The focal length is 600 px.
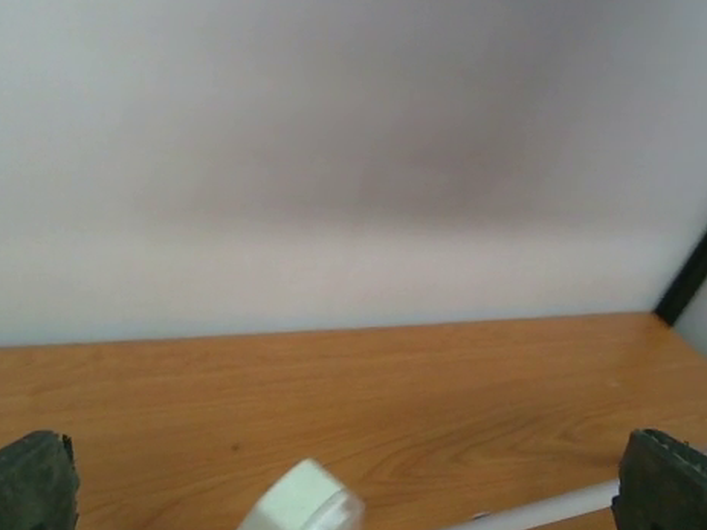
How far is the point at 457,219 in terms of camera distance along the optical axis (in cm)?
68.3

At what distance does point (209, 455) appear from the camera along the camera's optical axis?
20.14 inches

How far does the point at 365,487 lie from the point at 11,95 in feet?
1.41

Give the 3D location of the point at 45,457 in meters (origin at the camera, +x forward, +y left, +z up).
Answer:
(0.085, 0.045, -0.028)

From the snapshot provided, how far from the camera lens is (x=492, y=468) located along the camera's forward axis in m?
0.59

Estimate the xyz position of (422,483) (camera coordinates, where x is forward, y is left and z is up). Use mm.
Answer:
(551, -62, -199)

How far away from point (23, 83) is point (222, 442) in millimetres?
333

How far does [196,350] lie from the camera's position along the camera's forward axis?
2.003 ft

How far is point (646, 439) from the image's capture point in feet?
0.29

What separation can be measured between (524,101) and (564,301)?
350 mm

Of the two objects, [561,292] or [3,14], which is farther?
[561,292]

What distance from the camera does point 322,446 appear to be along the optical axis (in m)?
0.55

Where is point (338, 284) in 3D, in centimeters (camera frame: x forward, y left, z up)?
(67.2, 1.8, -2.2)

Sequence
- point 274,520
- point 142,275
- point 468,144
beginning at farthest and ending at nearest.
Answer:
1. point 468,144
2. point 142,275
3. point 274,520

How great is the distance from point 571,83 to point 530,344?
1.092ft

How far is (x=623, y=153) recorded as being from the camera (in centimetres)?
72.3

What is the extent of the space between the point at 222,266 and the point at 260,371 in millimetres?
114

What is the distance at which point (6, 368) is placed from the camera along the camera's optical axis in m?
0.53

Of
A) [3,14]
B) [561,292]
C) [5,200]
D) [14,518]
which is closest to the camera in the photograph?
[14,518]

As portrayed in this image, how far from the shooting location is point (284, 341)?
659mm

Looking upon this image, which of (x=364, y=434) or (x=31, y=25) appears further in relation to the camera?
(x=364, y=434)

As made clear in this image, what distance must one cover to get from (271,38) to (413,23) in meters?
0.13
